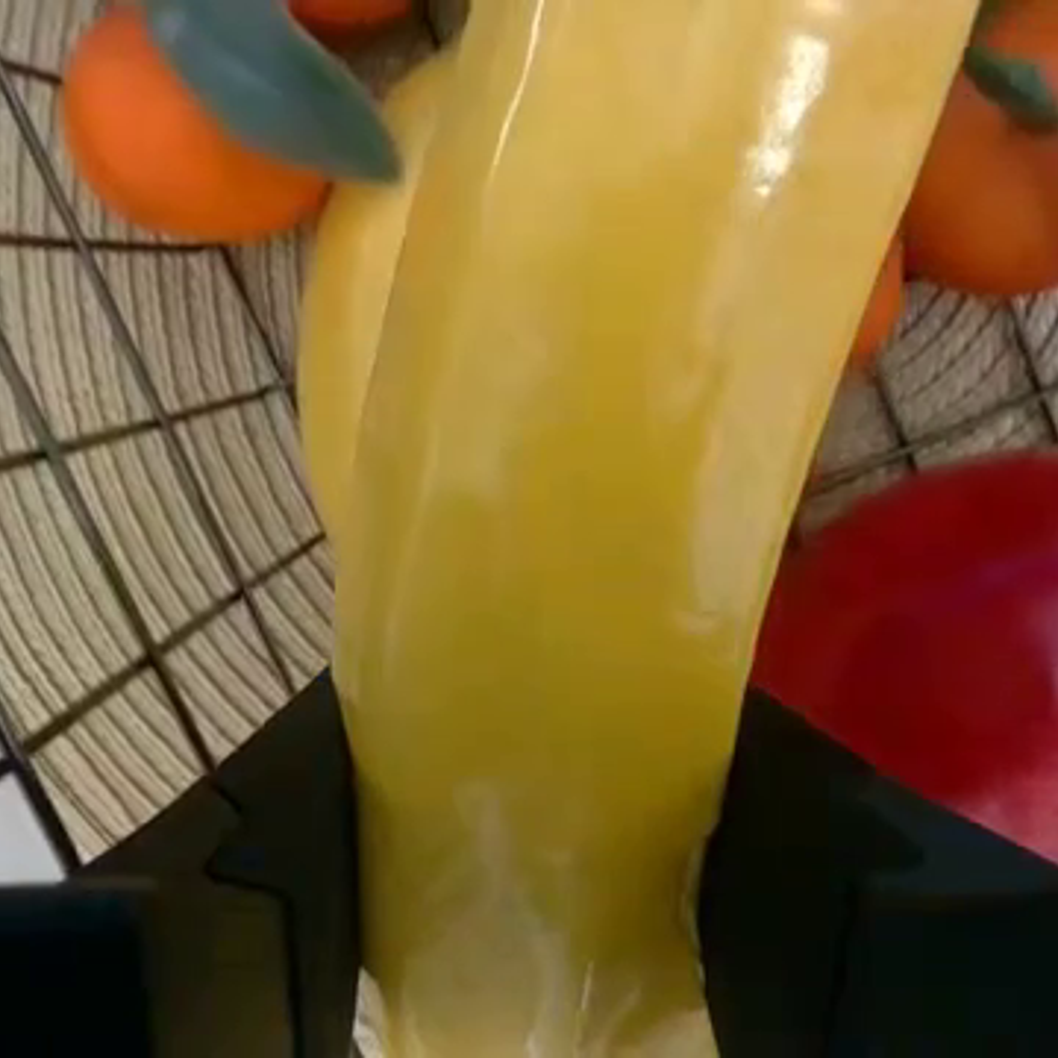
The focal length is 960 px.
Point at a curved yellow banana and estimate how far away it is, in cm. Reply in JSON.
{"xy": [683, 136], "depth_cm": 6.5}
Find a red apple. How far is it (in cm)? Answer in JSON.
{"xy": [1056, 627], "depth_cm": 11.4}
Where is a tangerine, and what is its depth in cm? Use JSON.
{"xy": [180, 177], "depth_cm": 14.5}
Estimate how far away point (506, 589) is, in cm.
7.1
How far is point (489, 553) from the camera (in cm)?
7.1
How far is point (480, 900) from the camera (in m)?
0.077
